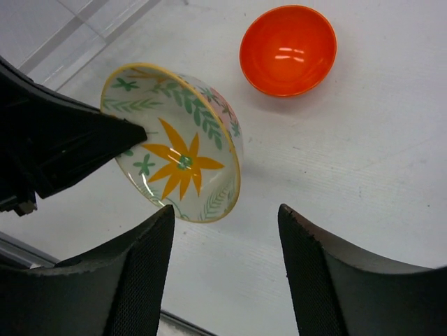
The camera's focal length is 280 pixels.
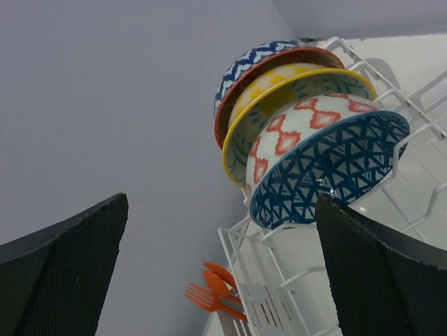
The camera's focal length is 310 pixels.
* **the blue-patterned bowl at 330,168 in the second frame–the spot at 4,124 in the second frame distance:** 13.2 inches
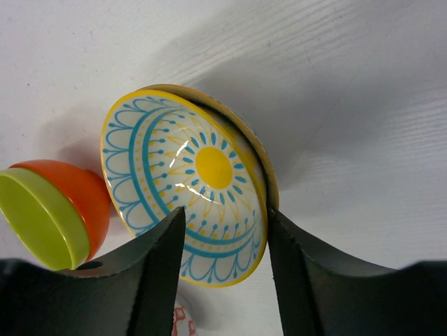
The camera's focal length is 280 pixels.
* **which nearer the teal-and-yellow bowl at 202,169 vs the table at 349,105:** The table
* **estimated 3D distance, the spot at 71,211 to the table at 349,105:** 8.8 inches
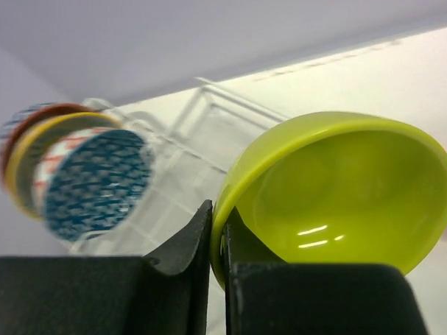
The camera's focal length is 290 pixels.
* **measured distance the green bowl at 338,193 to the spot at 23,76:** 25.9 inches
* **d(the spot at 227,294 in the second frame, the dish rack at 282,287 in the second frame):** 4.6 inches
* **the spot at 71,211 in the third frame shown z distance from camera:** 8.8 inches
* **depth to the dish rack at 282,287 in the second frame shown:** 18.6 inches
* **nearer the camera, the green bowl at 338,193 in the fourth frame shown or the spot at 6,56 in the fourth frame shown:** The green bowl at 338,193 in the fourth frame shown
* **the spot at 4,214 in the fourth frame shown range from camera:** 19.3 inches
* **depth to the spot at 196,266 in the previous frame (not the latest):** 7.0 inches
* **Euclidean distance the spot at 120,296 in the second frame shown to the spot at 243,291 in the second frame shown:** 7.7 inches
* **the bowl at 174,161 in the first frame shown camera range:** 9.2 inches
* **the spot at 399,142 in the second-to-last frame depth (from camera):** 6.1 inches
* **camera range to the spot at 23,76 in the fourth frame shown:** 23.2 inches
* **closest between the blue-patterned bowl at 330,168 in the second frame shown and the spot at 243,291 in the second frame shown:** The blue-patterned bowl at 330,168 in the second frame shown
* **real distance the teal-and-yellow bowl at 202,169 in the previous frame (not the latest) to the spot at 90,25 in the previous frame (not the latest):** 5.5 inches
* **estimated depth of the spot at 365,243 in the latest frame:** 6.9 inches
